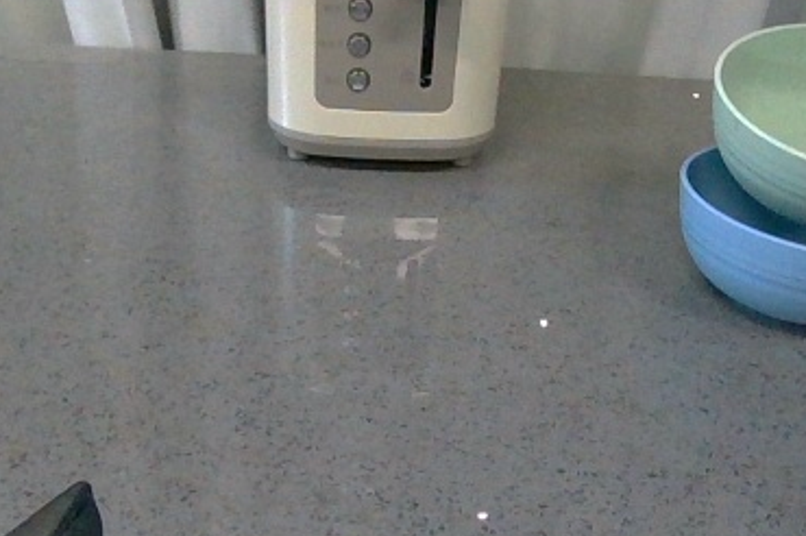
<question>lateral offset of the blue bowl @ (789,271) from the end effector's fingertips. No need to be exact.</question>
<answer>right 7 inches</answer>
<question>Does the TCP fall short of the blue bowl after 21 inches along its heading? Yes or no?</question>
<answer>no</answer>
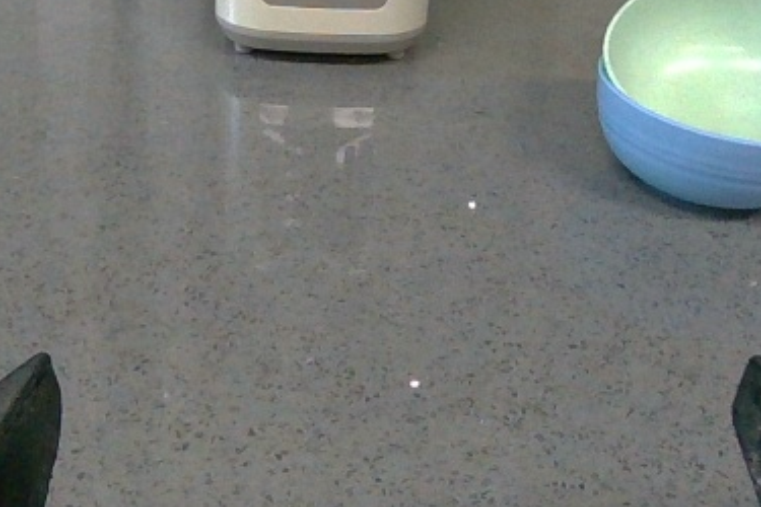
<question>lateral offset of the blue bowl @ (701,167) from the end effector's fingertips. No need to be exact.</question>
<answer>right 7 inches</answer>
<question>Does the TCP fall short of the blue bowl @ (701,167) after 22 inches along its heading? Yes or no?</question>
<answer>no</answer>
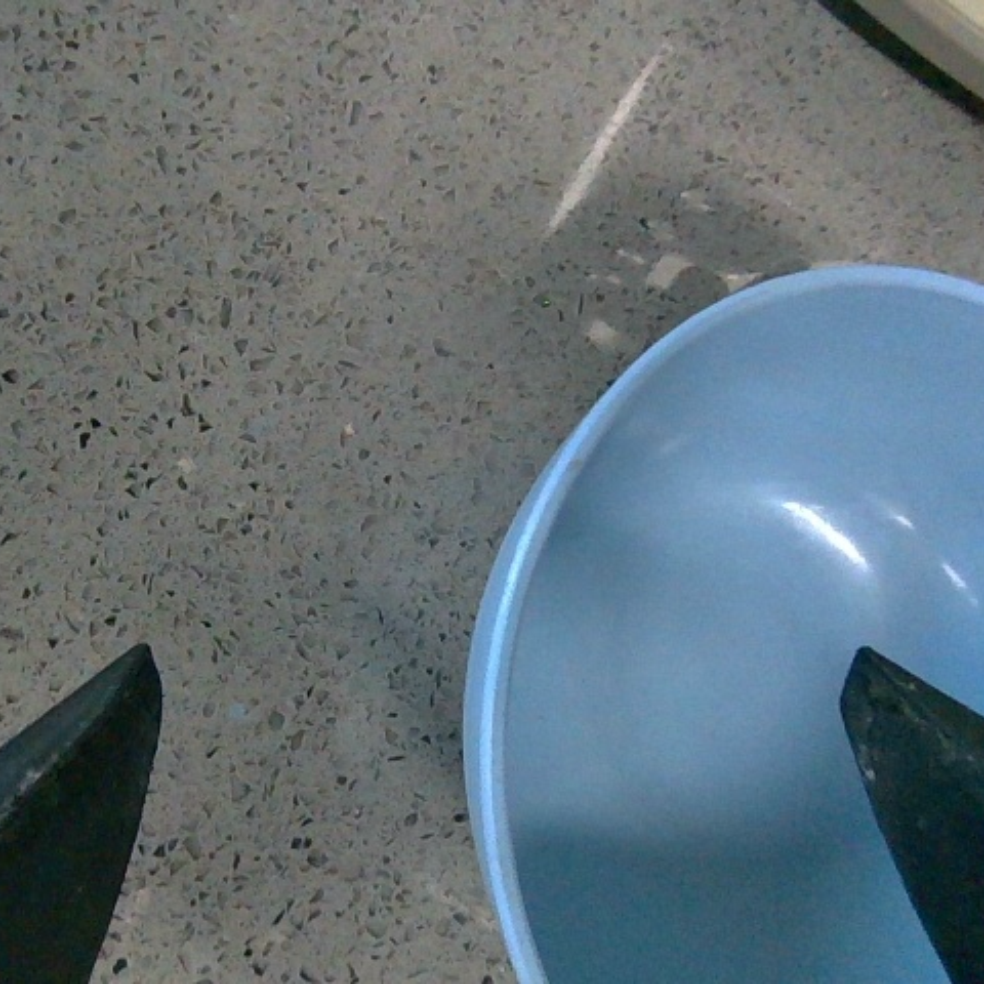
<question>lateral offset of the blue bowl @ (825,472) from the end effector's fingertips. No need to be exact.</question>
<answer>right 3 inches</answer>
<question>Does the TCP fall short of the blue bowl after 5 inches along its heading? Yes or no?</question>
<answer>no</answer>
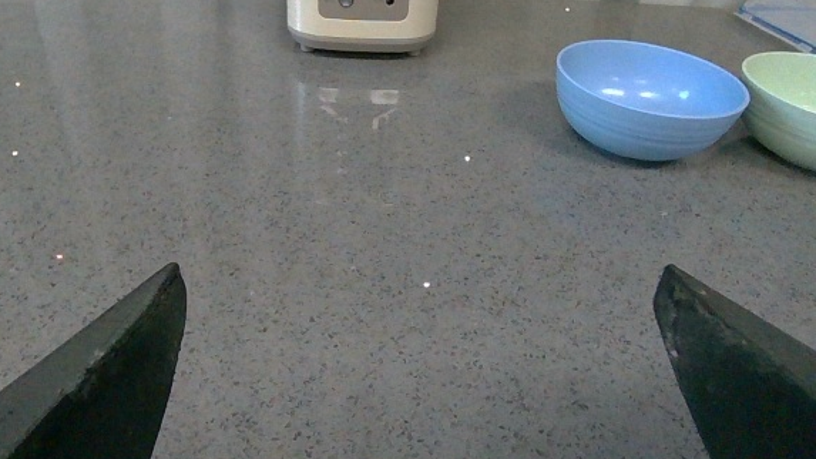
<question>lateral offset of the green bowl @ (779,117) from the end effector's fingertips. No need to be exact.</question>
<answer>right 12 inches</answer>
<question>Does the TCP fall short of the green bowl after 8 inches along its heading? Yes or no?</question>
<answer>yes</answer>
